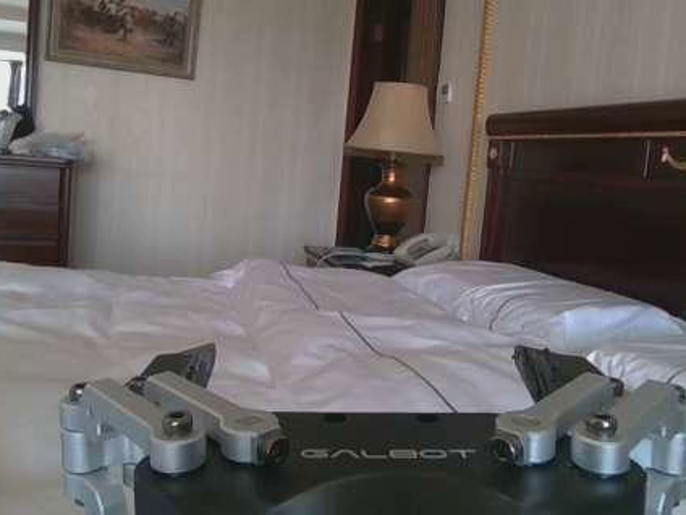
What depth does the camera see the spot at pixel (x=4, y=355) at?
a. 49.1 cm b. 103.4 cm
b
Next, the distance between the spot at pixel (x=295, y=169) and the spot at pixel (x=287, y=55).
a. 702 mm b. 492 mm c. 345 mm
a
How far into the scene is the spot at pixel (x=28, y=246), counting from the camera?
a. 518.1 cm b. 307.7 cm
b
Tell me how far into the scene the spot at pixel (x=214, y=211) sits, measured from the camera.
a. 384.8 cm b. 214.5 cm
a
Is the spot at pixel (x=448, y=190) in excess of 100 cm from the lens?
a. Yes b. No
a
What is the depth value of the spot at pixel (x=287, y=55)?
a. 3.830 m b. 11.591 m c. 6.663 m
a
